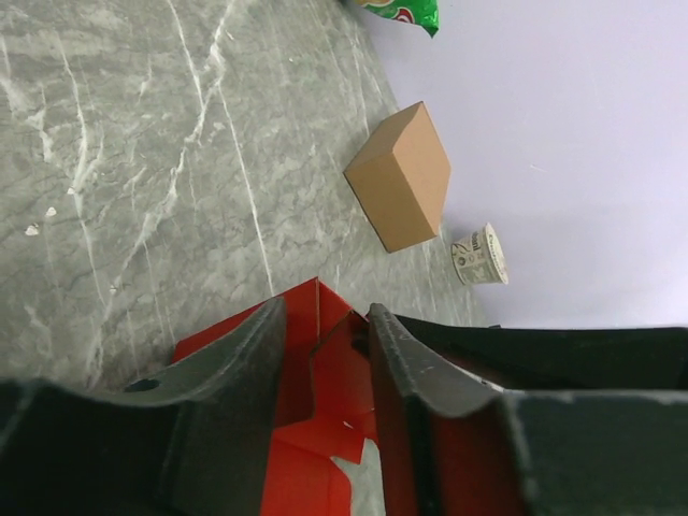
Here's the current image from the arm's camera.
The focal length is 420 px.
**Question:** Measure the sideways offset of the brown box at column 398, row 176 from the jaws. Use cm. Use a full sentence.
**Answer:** The off-center distance of the brown box at column 398, row 176 from the gripper centerline is 5.1 centimeters to the right.

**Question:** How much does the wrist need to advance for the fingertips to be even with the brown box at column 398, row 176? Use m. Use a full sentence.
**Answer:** To be level with the brown box at column 398, row 176, the gripper must still advance 0.209 meters.

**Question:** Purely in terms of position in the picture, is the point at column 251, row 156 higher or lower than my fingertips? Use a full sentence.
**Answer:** The point at column 251, row 156 is higher in the picture.

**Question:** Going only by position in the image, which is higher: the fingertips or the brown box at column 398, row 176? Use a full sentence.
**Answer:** The brown box at column 398, row 176 is higher in the image.

